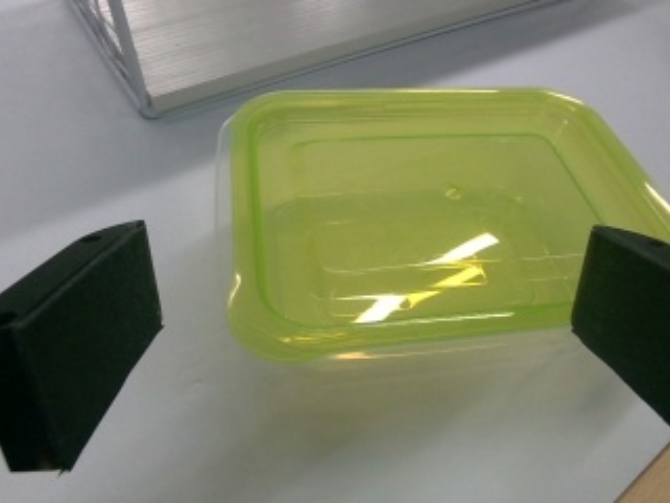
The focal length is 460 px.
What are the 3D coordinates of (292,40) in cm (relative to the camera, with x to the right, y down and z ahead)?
(-2.5, -12.5, 26.9)

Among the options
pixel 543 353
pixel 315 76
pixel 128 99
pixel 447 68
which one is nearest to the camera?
pixel 543 353

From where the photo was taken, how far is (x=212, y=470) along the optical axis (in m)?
0.141

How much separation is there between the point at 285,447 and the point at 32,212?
0.486 ft

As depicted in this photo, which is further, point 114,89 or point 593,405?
point 114,89

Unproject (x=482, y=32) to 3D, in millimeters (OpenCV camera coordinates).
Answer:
(106, -157, 325)

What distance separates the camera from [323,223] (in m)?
0.203

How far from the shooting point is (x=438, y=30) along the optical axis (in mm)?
309

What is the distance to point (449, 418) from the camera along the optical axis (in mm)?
158

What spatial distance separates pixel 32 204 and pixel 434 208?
0.180 meters

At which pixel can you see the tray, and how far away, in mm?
(436, 223), 208 mm

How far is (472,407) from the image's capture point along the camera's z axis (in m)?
0.161

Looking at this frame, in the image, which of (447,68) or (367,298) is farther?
(447,68)

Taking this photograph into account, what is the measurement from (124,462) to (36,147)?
160mm

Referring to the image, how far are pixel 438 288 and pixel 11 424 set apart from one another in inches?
6.08

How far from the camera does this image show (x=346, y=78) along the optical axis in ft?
0.900

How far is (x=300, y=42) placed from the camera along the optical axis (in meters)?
0.269

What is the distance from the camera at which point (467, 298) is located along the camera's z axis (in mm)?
187
